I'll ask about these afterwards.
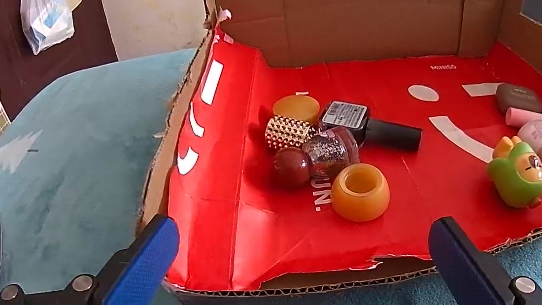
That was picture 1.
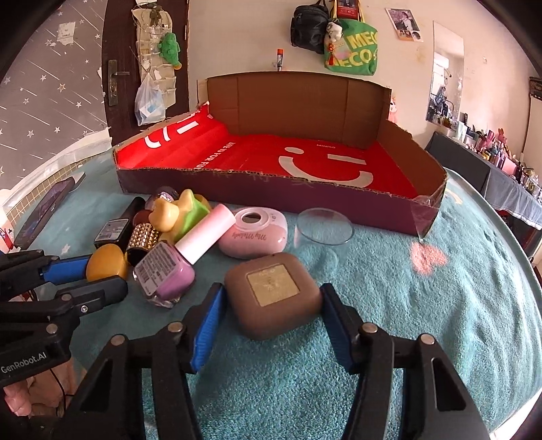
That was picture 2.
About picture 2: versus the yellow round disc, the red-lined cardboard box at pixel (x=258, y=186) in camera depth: farther
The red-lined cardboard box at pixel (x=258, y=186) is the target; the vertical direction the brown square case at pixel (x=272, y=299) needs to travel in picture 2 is up.
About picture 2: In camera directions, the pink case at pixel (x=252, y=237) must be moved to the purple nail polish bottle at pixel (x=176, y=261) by 4.2 centimeters to the left, 1.3 centimeters down and 2.5 centimeters back.
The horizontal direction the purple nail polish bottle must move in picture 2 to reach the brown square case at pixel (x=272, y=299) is right.
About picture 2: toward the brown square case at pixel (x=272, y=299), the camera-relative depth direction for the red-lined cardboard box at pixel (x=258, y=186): closer
